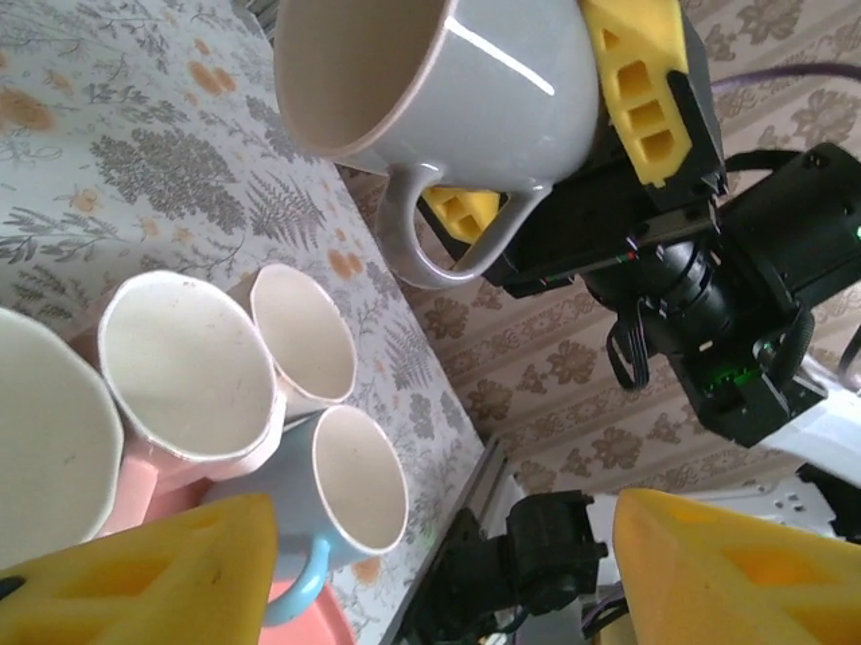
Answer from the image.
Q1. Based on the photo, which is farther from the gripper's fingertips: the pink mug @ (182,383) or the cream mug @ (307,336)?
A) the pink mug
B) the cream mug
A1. B

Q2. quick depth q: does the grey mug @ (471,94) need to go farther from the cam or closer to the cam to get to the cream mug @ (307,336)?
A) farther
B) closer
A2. A

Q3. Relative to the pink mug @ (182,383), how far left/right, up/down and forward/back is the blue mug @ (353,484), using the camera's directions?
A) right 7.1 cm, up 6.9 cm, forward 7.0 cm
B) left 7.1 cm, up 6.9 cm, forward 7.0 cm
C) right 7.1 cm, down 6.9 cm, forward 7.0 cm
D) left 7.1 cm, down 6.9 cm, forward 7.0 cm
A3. C

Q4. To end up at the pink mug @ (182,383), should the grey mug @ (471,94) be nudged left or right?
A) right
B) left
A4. B

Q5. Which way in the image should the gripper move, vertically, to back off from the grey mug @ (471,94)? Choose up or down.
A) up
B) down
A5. B

